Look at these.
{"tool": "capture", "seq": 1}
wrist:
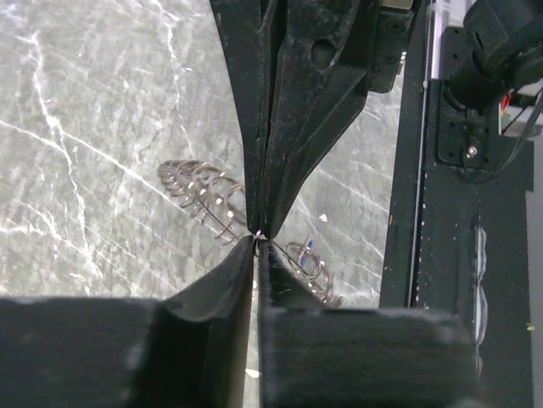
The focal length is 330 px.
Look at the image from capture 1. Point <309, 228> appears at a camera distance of 375 millimeters.
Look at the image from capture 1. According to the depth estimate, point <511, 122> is 400 millimeters from the camera.
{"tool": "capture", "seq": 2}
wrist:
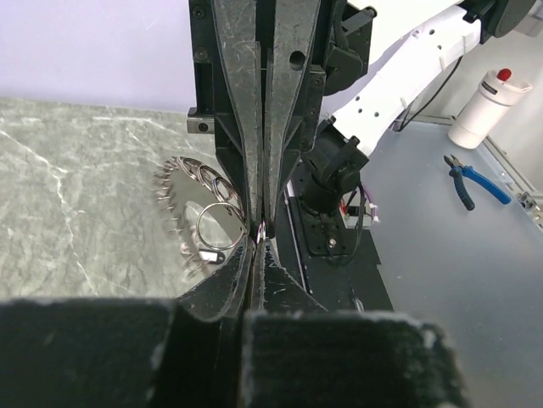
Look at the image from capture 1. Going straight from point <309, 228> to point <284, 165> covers 259 millimeters.
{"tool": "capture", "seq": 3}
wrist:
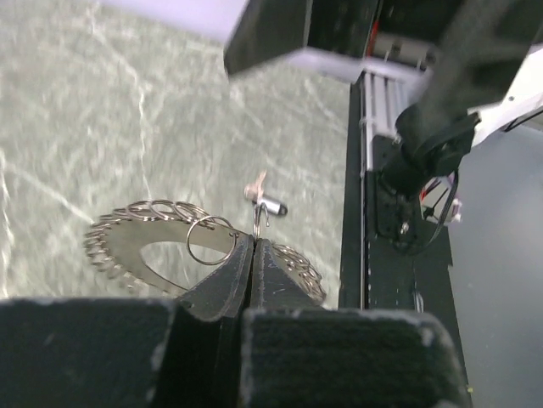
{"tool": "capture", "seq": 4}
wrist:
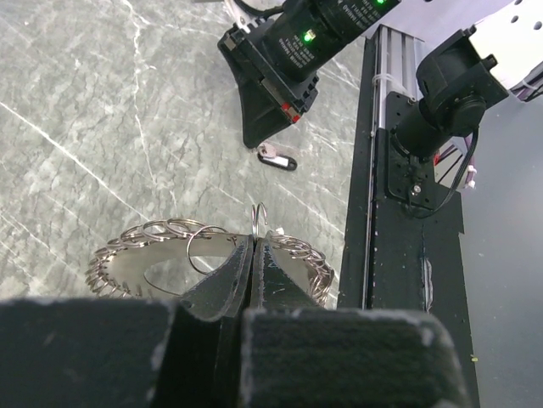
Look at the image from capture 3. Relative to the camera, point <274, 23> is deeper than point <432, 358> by 139 millimeters.
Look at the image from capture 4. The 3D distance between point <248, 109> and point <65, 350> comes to 337 millimeters.
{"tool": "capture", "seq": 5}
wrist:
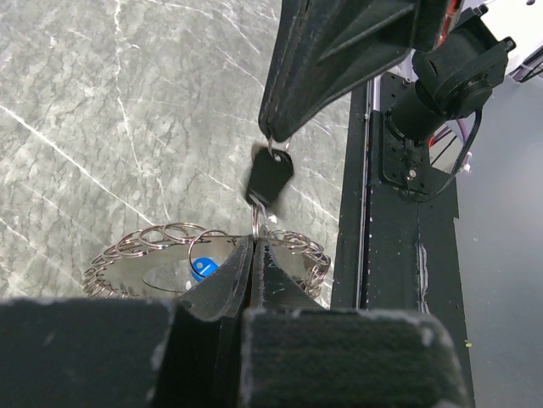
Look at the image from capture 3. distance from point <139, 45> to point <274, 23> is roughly 479 millimeters
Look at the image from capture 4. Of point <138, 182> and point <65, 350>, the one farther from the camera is point <138, 182>.
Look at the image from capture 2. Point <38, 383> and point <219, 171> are 555 millimeters apart.
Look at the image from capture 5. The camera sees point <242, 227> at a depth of 327 millimeters.
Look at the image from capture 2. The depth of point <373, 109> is 424 millimeters.
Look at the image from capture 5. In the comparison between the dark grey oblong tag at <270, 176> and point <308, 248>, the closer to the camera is the dark grey oblong tag at <270, 176>.
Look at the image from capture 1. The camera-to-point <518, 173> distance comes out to 383 millimeters.
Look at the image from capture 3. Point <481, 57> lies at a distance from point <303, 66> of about 547 millimeters.
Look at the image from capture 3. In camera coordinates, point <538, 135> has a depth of 695 millimeters.
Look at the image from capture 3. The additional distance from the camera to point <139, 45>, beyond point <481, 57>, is 426 millimeters.
